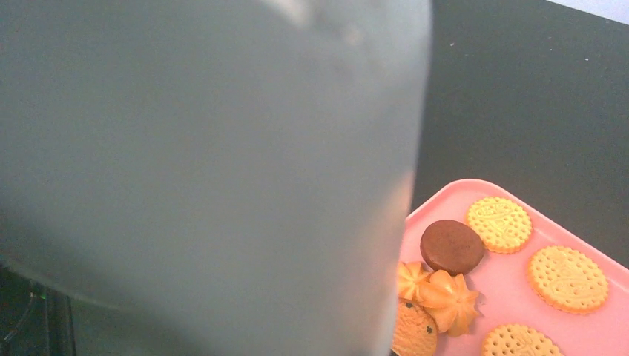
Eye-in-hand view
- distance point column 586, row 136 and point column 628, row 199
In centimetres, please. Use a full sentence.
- The straight-line distance between point column 586, row 136 and point column 628, row 199 is 7.4 centimetres.
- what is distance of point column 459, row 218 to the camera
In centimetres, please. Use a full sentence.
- Looking through the camera, point column 459, row 218 is about 26.9 centimetres away.
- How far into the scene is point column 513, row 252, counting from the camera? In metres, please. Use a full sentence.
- Point column 513, row 252 lies at roughly 0.243 metres from the camera.
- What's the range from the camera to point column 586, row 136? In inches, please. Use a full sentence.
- Relative to the camera, point column 586, row 136 sits at a depth of 12.2 inches.
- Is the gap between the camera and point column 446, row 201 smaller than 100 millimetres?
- No
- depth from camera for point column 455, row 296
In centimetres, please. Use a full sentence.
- The camera is separated from point column 455, row 296 by 21.5 centimetres.
